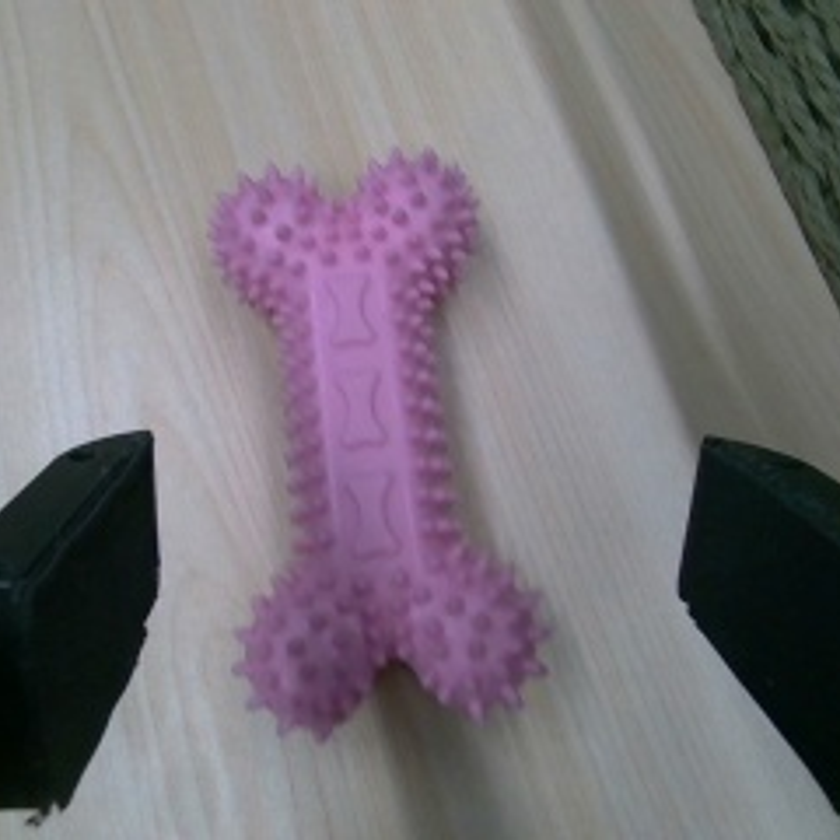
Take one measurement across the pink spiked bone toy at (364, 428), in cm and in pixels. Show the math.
True size ≈ 9.3 cm
Edge pixels: (339, 204), (390, 656)
Size in the image = √((390 − 339)² + (656 − 204)²) = 455 px
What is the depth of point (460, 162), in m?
0.192
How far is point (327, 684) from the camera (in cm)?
13.6
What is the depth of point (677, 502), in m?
0.167
